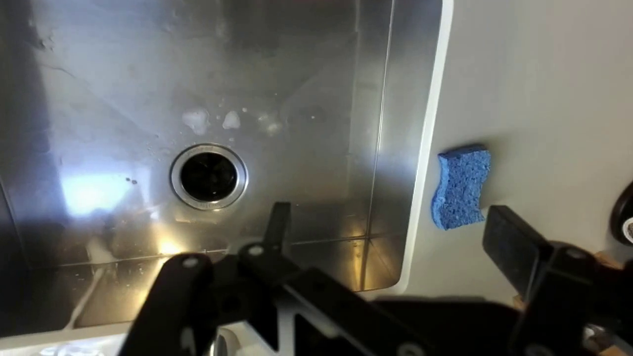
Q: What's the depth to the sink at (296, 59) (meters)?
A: 0.539
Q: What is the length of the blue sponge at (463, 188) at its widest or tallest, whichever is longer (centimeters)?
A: 10.8
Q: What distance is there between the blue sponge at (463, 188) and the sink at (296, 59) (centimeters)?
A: 29.8
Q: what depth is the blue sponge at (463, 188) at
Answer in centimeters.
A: 45.1
